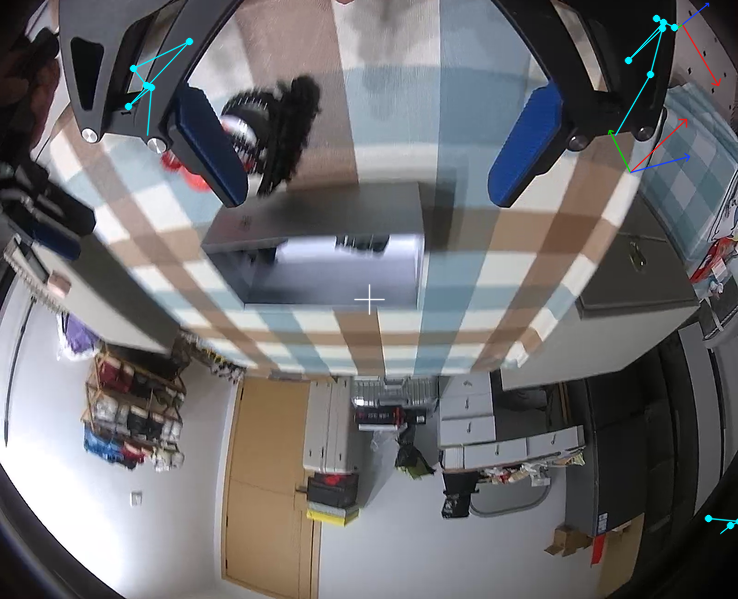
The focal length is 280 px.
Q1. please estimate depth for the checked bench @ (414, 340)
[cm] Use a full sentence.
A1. Relative to the camera, the checked bench @ (414, 340) sits at a depth of 47.1 centimeters.

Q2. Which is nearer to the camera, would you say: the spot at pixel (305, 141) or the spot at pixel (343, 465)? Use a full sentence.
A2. Measured from the camera, the closer of the spot at pixel (305, 141) and the spot at pixel (343, 465) is the spot at pixel (305, 141).

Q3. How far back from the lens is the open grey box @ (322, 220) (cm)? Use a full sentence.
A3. The camera is separated from the open grey box @ (322, 220) by 20.1 centimeters.

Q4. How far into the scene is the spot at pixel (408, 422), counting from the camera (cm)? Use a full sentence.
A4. The distance between the lens and the spot at pixel (408, 422) is 149.4 centimeters.

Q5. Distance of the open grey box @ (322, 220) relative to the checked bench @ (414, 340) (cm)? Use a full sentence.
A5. The direct distance between the checked bench @ (414, 340) and the open grey box @ (322, 220) works out to 32.5 centimeters.

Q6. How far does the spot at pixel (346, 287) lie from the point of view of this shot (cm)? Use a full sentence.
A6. Seen from the camera, the spot at pixel (346, 287) lies at a depth of 27.9 centimeters.

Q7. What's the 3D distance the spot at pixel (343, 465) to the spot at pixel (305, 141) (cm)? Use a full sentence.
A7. Going straight from the spot at pixel (343, 465) to the spot at pixel (305, 141) covers 168.1 centimeters.

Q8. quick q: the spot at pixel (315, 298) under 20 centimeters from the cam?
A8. No.

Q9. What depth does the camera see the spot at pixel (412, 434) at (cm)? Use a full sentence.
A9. Measured from the camera, the spot at pixel (412, 434) is 176.7 centimeters away.

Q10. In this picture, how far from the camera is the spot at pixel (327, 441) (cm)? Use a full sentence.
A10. The distance between the lens and the spot at pixel (327, 441) is 150.4 centimeters.

